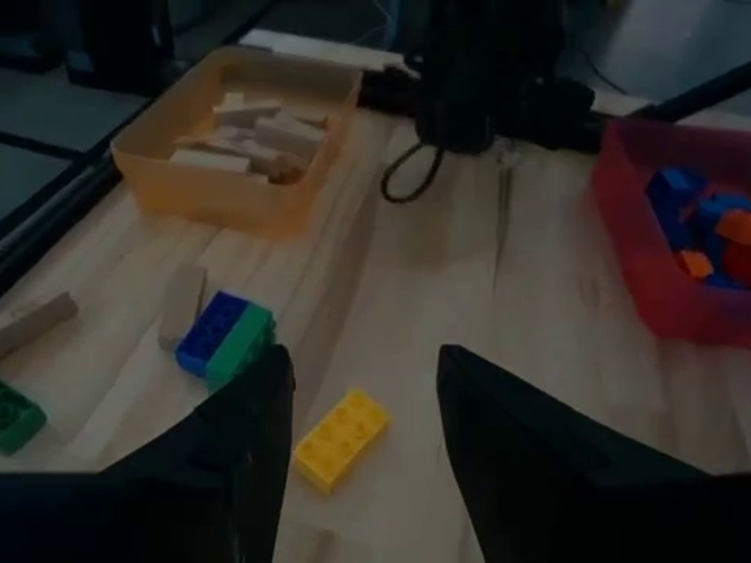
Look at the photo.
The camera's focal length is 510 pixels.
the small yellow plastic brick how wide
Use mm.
32
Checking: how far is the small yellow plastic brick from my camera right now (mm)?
322
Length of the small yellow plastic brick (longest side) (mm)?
66
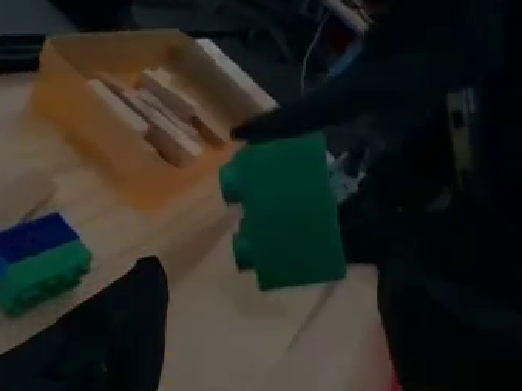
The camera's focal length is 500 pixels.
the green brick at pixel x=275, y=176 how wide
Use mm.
20
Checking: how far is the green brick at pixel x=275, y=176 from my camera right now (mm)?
106
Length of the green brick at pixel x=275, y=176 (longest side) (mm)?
32
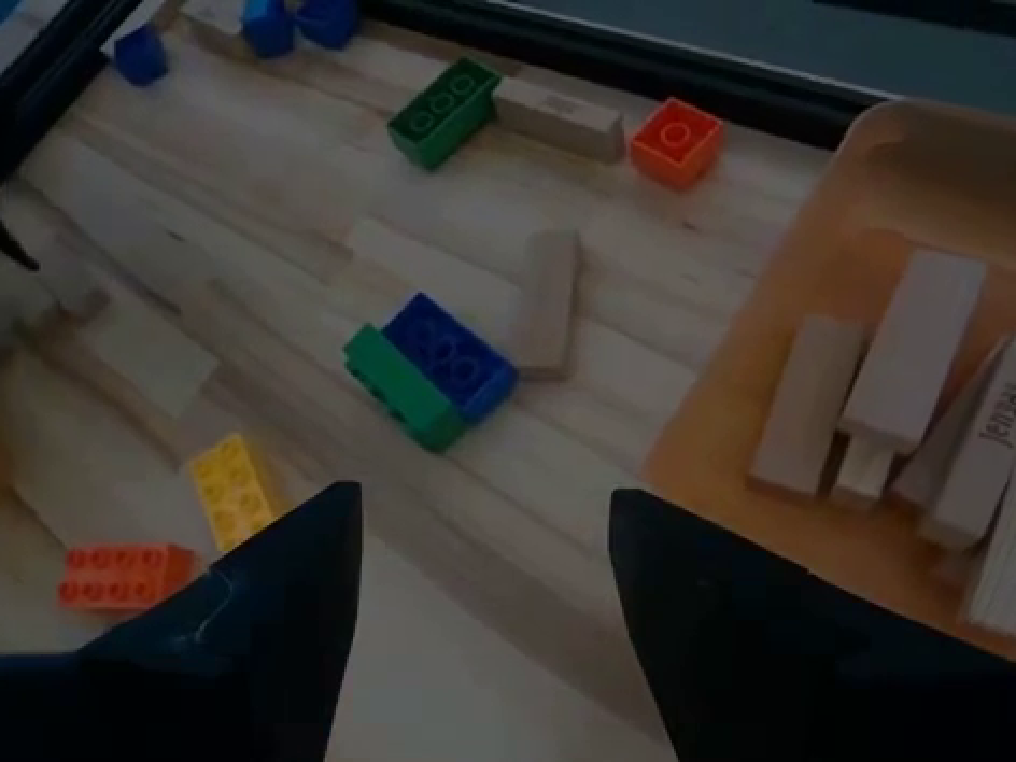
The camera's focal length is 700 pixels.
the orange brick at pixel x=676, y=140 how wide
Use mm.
37
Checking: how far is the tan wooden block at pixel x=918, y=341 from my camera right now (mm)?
249
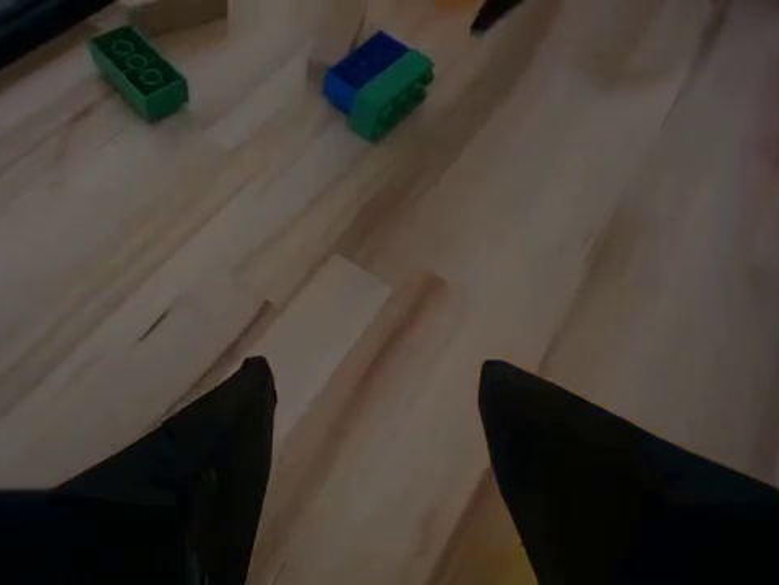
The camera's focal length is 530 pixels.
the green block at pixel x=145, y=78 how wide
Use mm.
36
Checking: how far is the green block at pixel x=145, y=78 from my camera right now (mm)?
331
